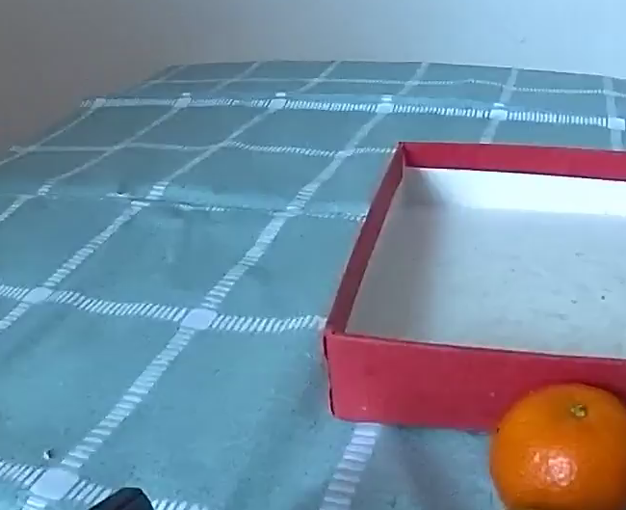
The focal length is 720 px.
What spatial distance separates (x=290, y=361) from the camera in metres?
0.263

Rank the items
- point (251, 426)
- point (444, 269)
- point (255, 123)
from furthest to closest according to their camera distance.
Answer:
point (255, 123), point (444, 269), point (251, 426)

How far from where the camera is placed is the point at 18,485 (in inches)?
8.34

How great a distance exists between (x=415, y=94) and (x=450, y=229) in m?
0.279

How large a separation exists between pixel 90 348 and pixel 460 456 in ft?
0.514

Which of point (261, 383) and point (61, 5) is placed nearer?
point (261, 383)

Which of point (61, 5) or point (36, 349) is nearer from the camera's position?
point (36, 349)

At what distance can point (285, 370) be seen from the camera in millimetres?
259

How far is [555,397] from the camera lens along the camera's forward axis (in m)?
0.182

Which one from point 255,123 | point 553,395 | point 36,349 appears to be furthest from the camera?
point 255,123

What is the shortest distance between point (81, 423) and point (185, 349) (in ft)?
0.178

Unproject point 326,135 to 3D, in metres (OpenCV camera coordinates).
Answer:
(0.008, -0.085, 0.508)

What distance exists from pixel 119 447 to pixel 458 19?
0.793 metres

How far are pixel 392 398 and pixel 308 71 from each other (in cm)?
53.3

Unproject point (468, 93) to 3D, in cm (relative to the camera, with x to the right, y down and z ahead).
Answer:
(13.0, -14.0, 59.6)

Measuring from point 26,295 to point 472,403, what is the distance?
0.733 feet

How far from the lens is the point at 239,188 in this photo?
0.420m

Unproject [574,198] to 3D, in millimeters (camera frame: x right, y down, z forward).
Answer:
(135, -31, 358)

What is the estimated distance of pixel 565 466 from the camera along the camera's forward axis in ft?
0.550

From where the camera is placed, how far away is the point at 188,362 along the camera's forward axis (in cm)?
27.0

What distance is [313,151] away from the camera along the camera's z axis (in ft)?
1.558

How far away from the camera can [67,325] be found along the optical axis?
30.1 centimetres

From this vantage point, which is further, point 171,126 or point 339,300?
point 171,126
